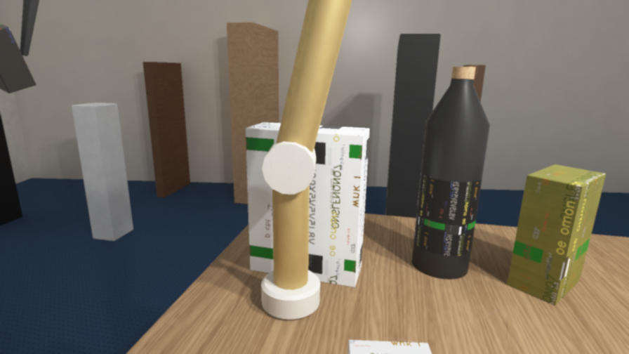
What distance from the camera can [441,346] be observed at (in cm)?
42.8

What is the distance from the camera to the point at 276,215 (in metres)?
0.45

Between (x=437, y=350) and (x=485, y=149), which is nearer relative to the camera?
(x=437, y=350)

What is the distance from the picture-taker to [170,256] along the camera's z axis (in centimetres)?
232.0

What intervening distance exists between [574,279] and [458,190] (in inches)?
8.67

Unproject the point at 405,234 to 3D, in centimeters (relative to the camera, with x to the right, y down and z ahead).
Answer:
(17.6, 11.2, 71.7)

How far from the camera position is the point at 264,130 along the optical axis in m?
0.51

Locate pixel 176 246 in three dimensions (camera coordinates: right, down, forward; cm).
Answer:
(-91.4, 45.8, 245.8)

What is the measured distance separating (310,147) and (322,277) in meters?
0.22

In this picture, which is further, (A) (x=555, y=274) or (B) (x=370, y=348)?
(A) (x=555, y=274)

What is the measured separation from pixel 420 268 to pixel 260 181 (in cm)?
28.5

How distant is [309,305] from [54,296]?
200.6cm

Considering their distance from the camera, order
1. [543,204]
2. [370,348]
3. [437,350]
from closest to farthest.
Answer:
[370,348] → [437,350] → [543,204]

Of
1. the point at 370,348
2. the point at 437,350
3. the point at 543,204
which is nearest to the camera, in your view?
the point at 370,348

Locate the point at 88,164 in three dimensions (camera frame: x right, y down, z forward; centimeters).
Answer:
(-145.2, -8.3, 238.1)

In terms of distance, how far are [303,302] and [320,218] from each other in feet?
0.39

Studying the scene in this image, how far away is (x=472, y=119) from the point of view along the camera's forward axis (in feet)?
1.65

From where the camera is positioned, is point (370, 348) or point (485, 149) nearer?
point (370, 348)

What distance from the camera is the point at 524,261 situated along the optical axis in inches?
20.81

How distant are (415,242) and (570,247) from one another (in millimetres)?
205

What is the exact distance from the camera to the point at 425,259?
57.5cm

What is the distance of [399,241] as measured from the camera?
0.69 metres

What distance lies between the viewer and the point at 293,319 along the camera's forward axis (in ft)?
1.52
